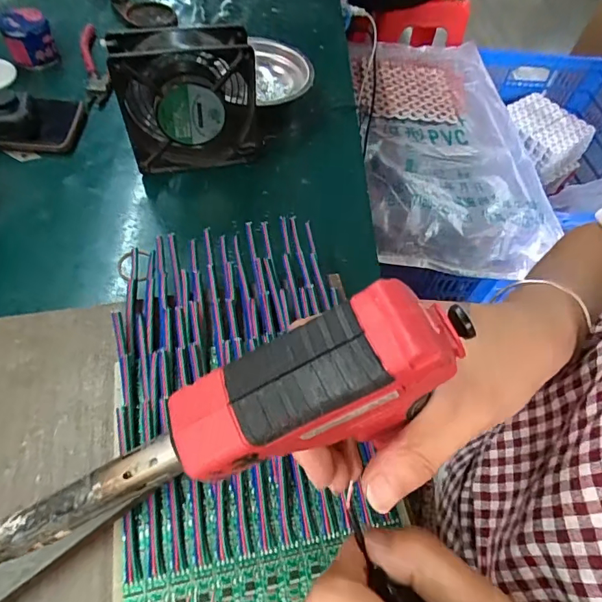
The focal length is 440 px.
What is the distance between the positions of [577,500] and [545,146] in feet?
4.154

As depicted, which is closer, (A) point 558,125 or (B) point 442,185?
(B) point 442,185

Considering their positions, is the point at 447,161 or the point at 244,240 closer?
the point at 244,240

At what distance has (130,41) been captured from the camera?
377mm

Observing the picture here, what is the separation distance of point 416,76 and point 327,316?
1191 millimetres

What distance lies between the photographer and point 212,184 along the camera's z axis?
0.453 meters

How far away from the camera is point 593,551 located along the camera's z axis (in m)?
0.187

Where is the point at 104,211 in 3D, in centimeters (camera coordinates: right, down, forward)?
(-18.7, -8.6, 42.3)

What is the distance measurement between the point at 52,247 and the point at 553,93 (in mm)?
1527

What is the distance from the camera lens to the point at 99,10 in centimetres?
60.0

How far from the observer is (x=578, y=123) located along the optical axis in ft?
4.148

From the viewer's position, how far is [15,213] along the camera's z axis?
1.372 ft

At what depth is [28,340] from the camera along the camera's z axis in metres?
0.309

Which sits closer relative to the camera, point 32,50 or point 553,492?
point 553,492

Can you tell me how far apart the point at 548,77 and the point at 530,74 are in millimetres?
62

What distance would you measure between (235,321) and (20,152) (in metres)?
0.317

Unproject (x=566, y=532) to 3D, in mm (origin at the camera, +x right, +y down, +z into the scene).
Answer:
(119, 104, 198)

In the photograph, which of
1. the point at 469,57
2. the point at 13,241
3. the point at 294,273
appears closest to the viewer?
the point at 294,273

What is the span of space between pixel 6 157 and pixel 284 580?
46.0 cm

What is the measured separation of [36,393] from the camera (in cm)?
28.9

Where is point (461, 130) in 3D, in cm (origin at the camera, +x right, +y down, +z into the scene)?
(37.2, -39.5, 102.9)

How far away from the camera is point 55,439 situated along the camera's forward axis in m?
0.274

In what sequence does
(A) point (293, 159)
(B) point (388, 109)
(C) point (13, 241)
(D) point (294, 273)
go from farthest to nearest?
(B) point (388, 109) → (A) point (293, 159) → (C) point (13, 241) → (D) point (294, 273)
